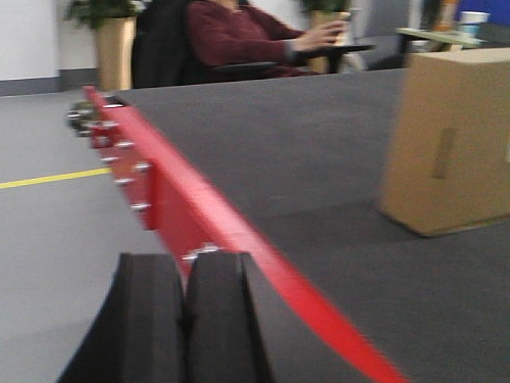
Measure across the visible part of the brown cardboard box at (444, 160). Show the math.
Actual size ≈ 17.5 cm
Edges: (444, 52), (444, 233)
Apparent size = 233 - 52 = 181 px
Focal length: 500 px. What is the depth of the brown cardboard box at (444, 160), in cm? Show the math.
Depth = focal length × actual size / apparent size = 500 × 17.5 / 181 = 48.3 cm
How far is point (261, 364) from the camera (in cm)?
8.2
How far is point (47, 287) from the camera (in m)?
1.589
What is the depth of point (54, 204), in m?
2.086
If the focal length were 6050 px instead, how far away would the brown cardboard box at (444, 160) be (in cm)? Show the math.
Depth = focal length × actual size / apparent size = 6050 × 17.5 / 181 = 584.9 cm
